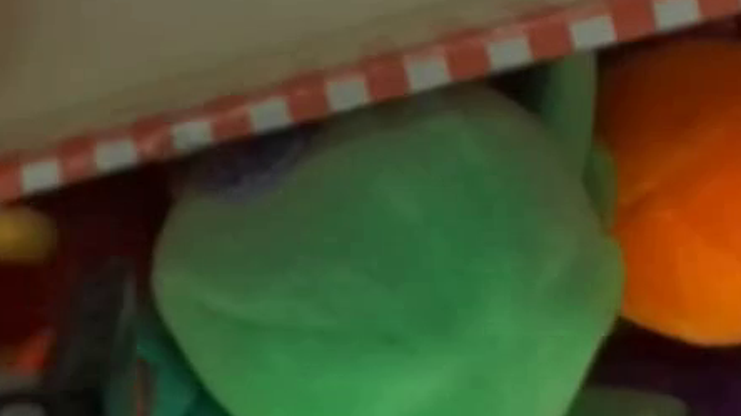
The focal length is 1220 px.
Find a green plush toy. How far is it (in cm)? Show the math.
Location: (384, 274)
Edges: (202, 381), (621, 272)
Apparent size = √((621 - 202)² + (381 - 272)²) = 433 px
Physical size ≈ 6.4 cm
Distance = focal length × physical size / apparent size = 1220 × 6.4 / 433 = 18.0 cm
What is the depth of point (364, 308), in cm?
16.6
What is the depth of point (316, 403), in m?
0.17
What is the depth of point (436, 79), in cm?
15.5
